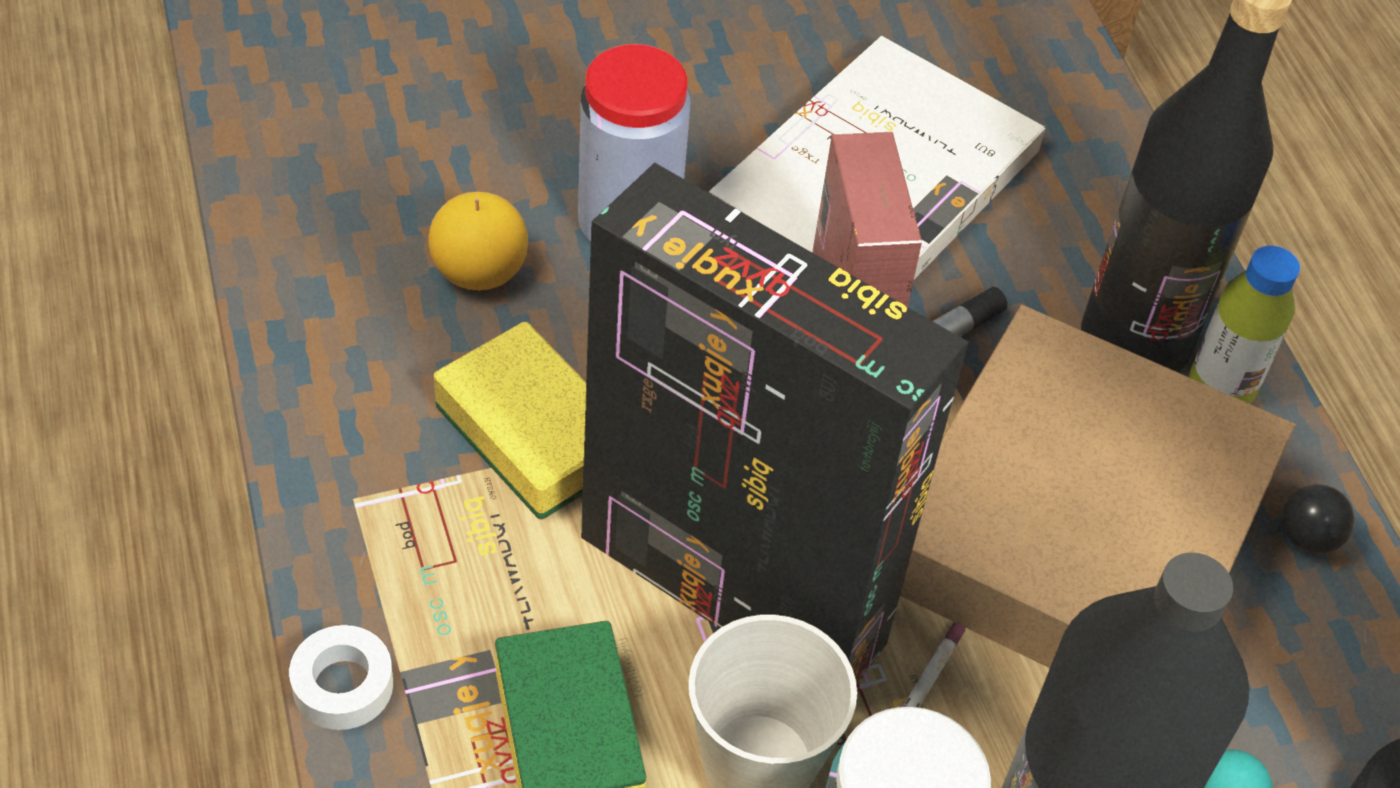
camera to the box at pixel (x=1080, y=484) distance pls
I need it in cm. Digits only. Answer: 120.5
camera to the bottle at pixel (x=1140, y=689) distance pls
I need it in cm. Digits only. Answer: 87.9
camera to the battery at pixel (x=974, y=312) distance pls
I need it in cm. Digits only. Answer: 132.9
